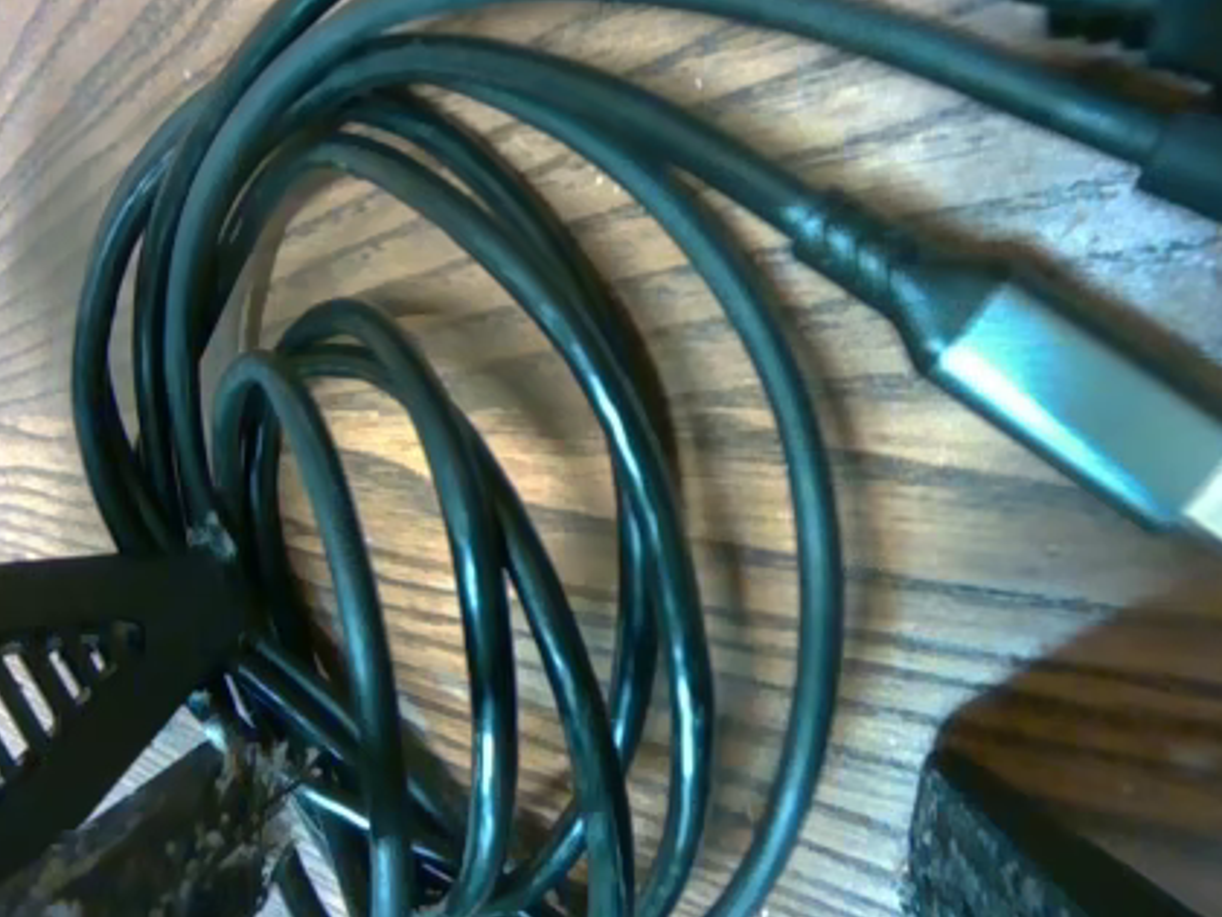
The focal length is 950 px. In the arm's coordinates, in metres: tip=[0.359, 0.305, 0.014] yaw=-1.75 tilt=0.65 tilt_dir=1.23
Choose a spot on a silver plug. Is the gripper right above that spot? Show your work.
Silver plug: at (1104, 426)
Spot straight below the gripper: (674, 729)
Gap right in the image ≈ 0.036 m
Gap up in the image ≈ 0.042 m
Image right, in the arm's axes = (cos(yaw), sin(yaw)) = (cos(-1.75), sin(-1.75)) = (-0.178, -0.984)
Image up, in the arm's axes = (-sin(yaw), cos(yaw)) = (0.984, -0.178)
Move = gap right * image right + gap up * image up = 0.036 * (-0.178, -0.984) + 0.042 * (0.984, -0.178) = (0.035, -0.043) m
Goal = tip + move = (0.359, 0.305) + (0.035, -0.043) = (0.394, 0.262) m
Distance to move = sqrt(0.035^2 + (-0.043)^2) = 0.055 m
Lined up (within 0.02 m)? 0.055 >= 0.02, so no
